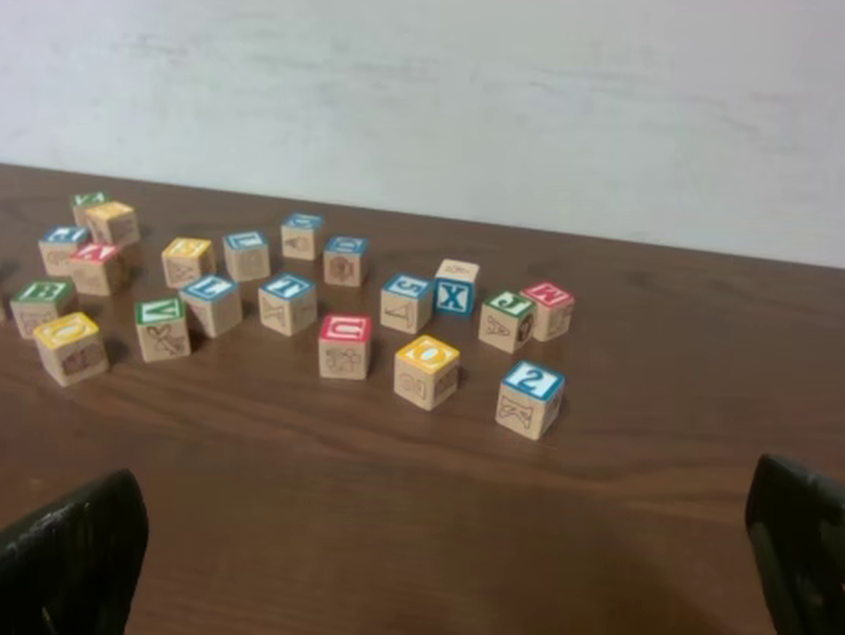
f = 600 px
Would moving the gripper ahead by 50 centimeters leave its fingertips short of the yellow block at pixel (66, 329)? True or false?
false
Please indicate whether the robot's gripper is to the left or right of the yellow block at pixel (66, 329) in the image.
right
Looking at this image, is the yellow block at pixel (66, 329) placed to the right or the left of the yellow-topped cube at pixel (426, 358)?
left
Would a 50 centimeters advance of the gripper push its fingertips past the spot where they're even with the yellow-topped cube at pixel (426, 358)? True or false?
true
